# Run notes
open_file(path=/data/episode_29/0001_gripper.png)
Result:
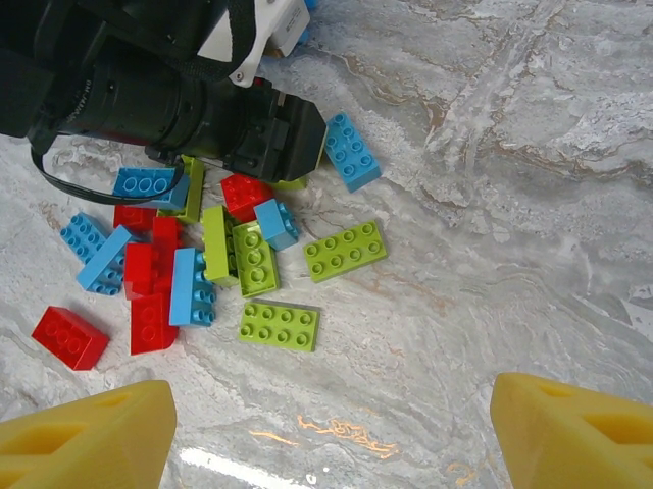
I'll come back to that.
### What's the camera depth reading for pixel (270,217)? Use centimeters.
32.1 cm

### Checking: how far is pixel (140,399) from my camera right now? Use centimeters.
8.0 cm

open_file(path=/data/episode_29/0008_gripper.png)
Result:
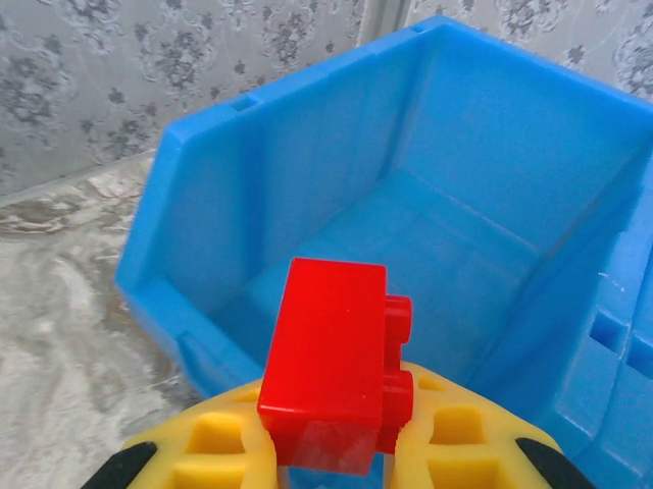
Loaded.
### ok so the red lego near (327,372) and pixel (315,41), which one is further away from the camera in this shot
Pixel (315,41)

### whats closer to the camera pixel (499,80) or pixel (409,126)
Pixel (499,80)

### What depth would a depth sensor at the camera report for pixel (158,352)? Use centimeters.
19.8 cm

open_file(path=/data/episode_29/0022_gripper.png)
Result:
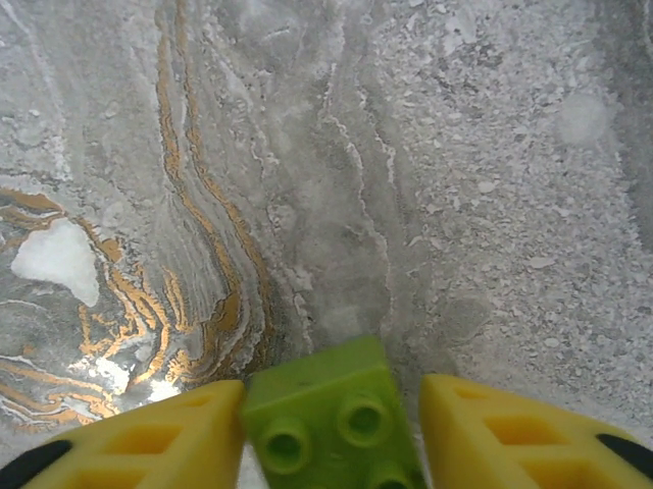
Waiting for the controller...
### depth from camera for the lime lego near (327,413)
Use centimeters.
7.6 cm

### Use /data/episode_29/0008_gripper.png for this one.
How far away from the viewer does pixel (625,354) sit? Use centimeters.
10.2 cm

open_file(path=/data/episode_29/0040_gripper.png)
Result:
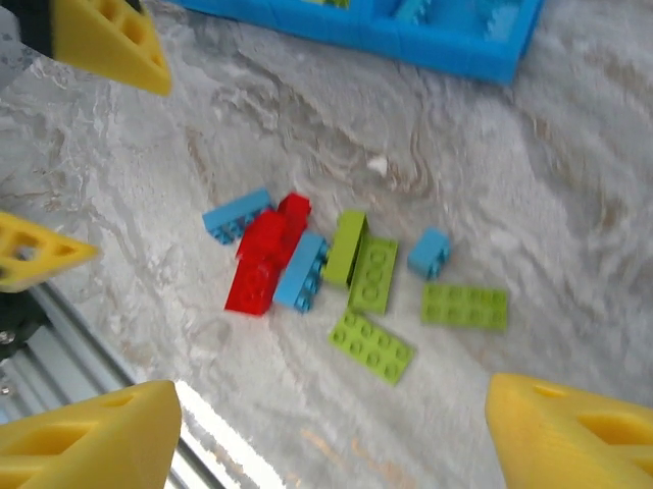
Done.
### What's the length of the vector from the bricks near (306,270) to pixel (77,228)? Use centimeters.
28.1 cm

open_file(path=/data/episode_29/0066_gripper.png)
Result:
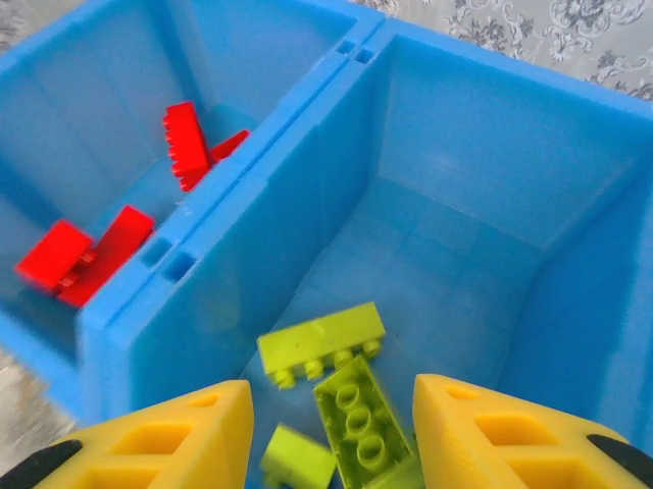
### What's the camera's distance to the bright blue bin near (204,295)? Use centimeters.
15.2 cm

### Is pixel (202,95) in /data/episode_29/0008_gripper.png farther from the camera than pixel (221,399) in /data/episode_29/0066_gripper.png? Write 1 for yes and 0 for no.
1

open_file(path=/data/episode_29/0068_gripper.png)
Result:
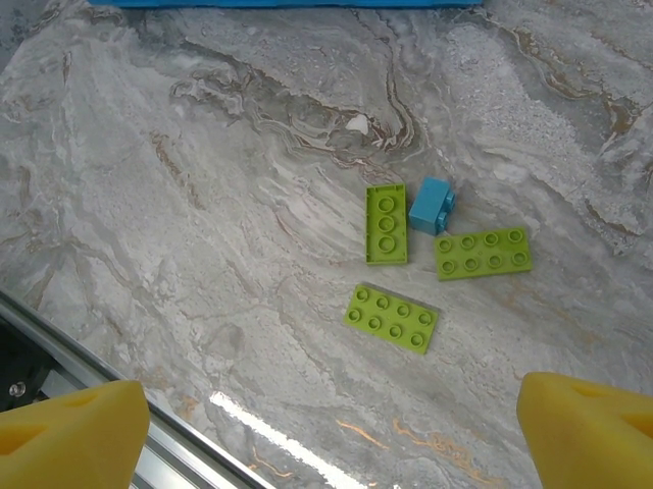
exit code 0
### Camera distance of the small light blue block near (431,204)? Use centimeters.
28.1 cm

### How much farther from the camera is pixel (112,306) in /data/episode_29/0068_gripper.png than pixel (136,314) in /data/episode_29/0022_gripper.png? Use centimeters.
28.1 cm

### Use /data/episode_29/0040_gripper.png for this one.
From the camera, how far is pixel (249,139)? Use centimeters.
43.0 cm

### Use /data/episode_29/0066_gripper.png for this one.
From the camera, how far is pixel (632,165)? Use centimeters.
18.4 cm

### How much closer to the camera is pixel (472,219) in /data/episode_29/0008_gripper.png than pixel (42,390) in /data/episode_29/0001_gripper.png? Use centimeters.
7.8 cm

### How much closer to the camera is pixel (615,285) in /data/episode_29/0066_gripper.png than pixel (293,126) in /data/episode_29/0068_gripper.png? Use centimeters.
23.0 cm

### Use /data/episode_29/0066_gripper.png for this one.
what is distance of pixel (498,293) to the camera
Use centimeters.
24.9 cm

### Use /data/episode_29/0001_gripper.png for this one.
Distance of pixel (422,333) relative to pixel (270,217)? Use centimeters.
14.8 cm

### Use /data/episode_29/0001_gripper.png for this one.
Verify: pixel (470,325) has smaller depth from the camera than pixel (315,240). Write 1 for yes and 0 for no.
1

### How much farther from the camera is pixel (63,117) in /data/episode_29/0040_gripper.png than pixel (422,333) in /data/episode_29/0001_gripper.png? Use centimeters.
21.0 cm

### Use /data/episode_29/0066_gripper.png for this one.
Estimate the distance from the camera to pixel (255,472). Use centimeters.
20.2 cm

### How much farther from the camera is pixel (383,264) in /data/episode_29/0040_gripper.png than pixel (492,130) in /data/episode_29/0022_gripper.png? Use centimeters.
24.5 cm

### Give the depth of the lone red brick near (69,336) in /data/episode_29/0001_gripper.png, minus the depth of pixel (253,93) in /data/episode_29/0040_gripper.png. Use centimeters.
-10.3 cm

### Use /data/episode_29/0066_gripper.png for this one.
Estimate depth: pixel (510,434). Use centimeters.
7.2 cm

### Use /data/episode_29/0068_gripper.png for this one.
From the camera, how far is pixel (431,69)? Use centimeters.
34.8 cm

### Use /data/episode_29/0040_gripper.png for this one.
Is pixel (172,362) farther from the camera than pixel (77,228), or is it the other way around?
Pixel (77,228)

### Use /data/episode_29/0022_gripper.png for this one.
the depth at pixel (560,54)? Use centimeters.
9.1 cm

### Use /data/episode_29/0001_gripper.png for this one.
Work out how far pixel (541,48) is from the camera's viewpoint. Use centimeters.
33.6 cm

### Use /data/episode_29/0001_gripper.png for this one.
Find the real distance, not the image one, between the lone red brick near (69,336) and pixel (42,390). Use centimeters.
6.7 cm

